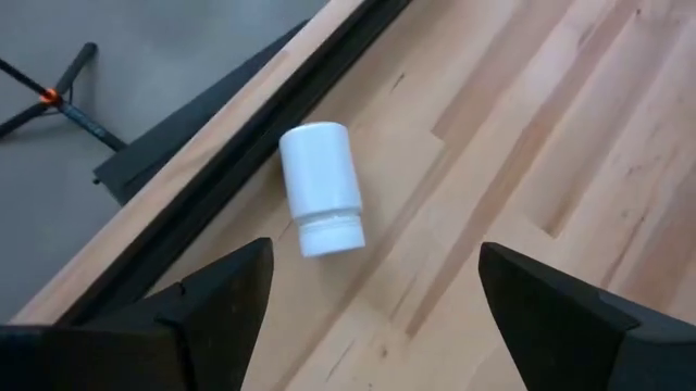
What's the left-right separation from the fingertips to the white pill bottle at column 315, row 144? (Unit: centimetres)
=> 2.9 cm left
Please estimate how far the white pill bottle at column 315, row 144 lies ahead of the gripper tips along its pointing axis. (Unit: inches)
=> about 3.7 in
